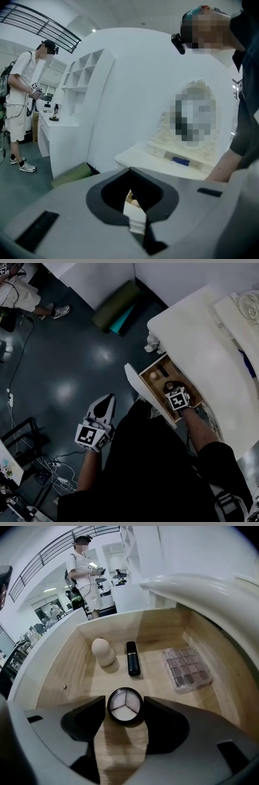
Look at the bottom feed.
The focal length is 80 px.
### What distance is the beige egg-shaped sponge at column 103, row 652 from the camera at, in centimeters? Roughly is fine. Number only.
13

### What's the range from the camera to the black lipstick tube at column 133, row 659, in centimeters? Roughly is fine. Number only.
14

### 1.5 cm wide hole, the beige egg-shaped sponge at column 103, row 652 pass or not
no

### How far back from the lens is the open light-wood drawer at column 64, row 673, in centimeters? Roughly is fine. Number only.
10

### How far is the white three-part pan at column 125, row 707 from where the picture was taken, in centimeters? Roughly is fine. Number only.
10

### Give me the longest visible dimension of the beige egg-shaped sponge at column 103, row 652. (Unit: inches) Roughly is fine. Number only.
2

